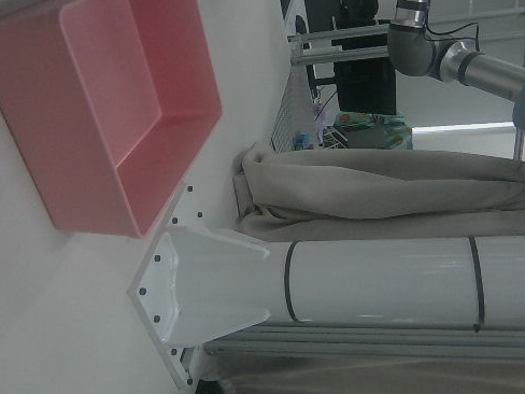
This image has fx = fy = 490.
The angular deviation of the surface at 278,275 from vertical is 2°.
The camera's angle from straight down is 75°.
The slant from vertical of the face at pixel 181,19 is 1°.
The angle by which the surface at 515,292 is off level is 87°.
